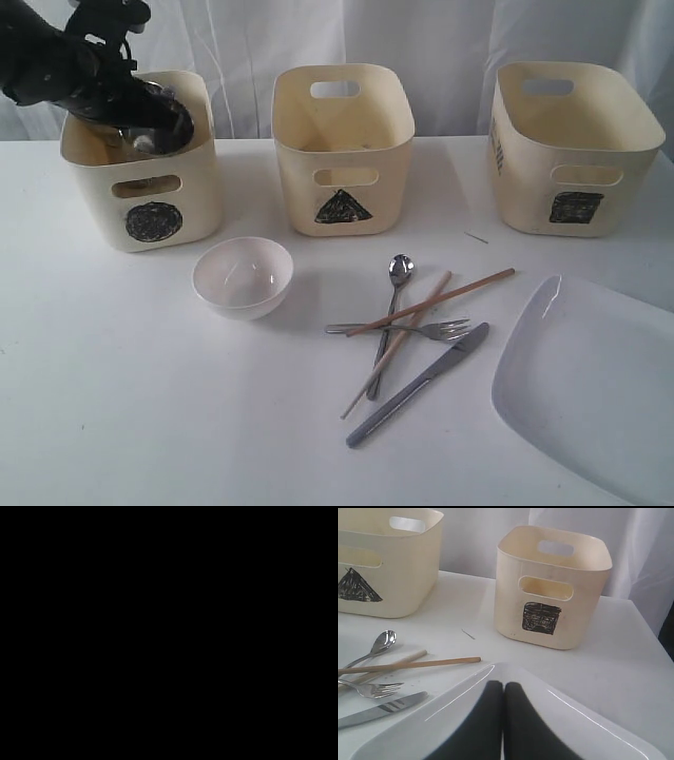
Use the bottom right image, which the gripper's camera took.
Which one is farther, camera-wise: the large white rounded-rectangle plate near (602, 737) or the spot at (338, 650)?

The spot at (338, 650).

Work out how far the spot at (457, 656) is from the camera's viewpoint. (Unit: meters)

Close to 0.449 meters.

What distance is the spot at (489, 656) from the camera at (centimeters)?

I'd estimate 45.6 centimeters.

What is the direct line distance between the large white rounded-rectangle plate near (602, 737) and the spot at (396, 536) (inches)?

~14.7 inches

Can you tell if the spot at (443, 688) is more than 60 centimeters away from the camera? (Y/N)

N.

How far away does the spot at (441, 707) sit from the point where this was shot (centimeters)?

Roughly 35.1 centimeters from the viewpoint.

